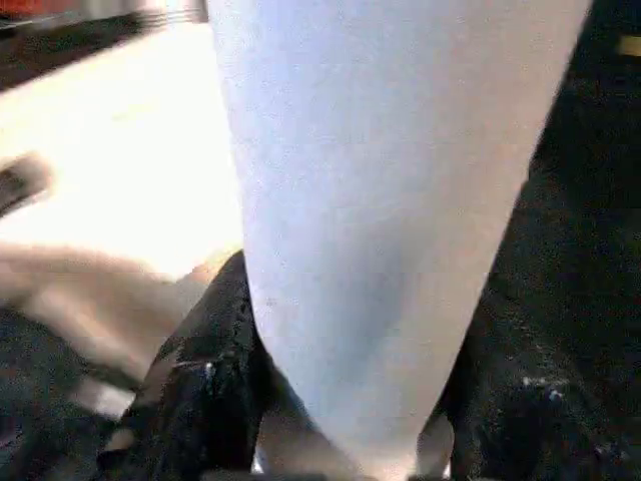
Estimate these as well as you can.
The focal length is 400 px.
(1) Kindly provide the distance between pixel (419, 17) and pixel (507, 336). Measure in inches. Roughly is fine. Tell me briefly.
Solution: Around 2 in, point to point.
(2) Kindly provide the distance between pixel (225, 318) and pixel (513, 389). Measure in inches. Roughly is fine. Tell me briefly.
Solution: Around 2 in, point to point.
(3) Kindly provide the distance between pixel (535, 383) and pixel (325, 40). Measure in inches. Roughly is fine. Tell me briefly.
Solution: Around 2 in, point to point.
